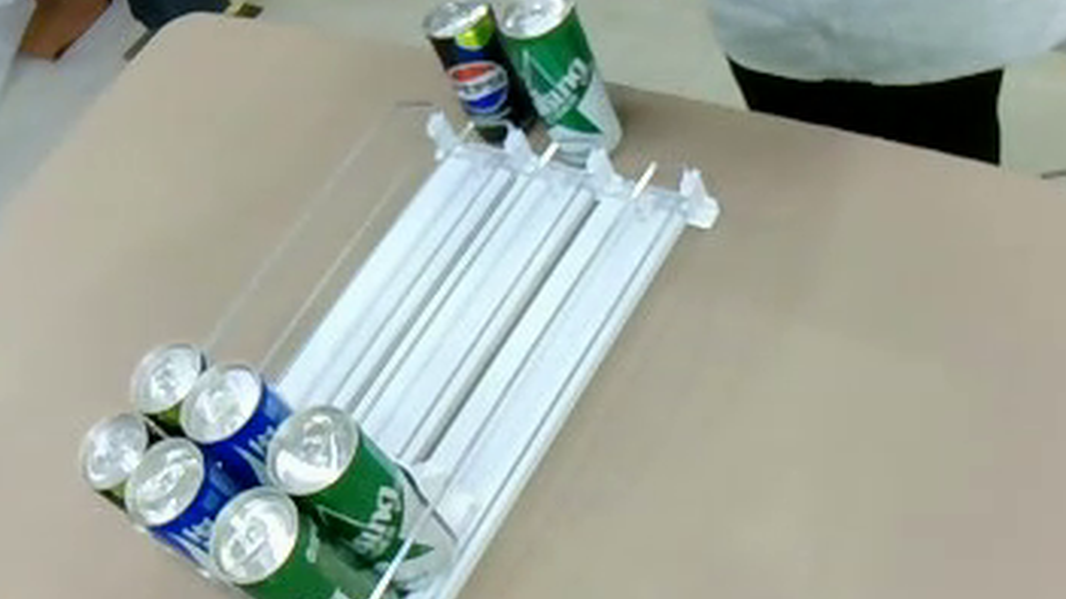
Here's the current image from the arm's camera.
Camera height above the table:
56 cm
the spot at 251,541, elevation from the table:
14 cm
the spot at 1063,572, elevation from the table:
0 cm
